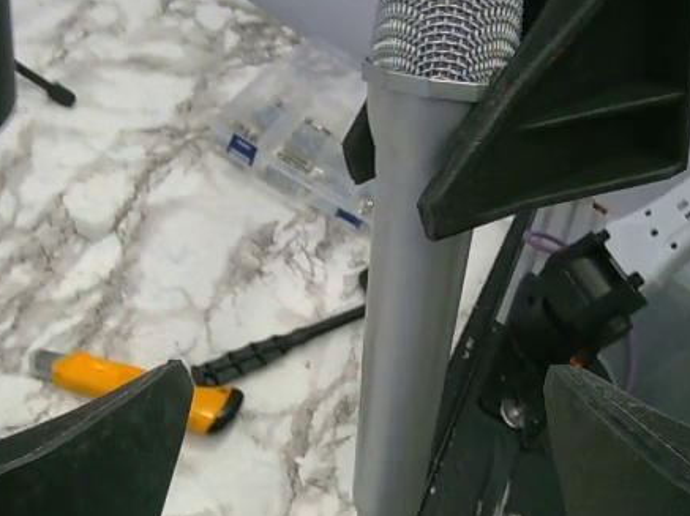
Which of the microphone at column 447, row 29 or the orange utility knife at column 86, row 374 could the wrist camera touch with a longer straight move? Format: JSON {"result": "the orange utility knife"}
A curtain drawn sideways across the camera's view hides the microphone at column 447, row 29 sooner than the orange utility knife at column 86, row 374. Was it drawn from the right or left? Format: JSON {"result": "right"}
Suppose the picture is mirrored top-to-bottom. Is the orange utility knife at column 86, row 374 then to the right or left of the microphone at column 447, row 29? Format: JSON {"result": "left"}
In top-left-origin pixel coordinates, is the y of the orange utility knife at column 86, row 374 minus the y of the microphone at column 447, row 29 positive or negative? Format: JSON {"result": "positive"}
